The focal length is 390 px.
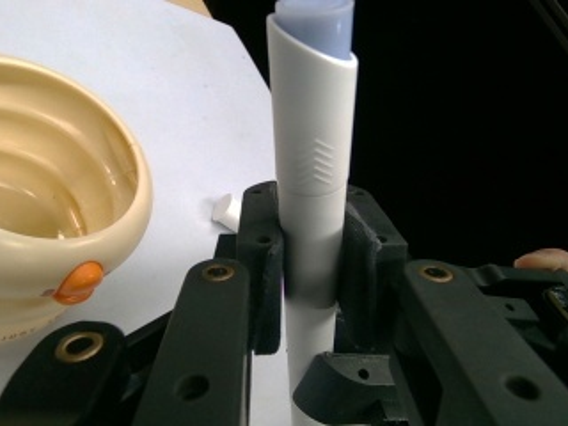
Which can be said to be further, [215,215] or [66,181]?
[215,215]

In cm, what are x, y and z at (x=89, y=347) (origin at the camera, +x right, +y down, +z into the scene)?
(-3.2, 2.2, 6.1)

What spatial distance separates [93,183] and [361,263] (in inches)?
6.41

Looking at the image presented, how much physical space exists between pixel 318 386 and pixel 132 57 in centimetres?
35.0

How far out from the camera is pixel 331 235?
89mm

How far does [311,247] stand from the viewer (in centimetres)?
8.9

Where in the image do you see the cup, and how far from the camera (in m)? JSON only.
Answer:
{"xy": [7, 205], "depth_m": 0.206}

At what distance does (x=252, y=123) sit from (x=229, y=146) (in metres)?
0.068

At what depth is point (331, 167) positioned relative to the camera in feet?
0.262

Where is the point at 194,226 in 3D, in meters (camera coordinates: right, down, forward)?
(-0.073, 0.011, 0.311)

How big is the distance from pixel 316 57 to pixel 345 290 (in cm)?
5.3

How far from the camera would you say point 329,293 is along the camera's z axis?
0.314 ft

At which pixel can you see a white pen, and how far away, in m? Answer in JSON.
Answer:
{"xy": [313, 178], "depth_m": 0.081}

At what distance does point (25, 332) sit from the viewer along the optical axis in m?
0.175

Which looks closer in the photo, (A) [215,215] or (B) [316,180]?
(B) [316,180]

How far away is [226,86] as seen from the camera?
0.449m

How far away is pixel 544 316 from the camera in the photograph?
5.67 inches

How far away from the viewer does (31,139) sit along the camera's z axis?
184 millimetres
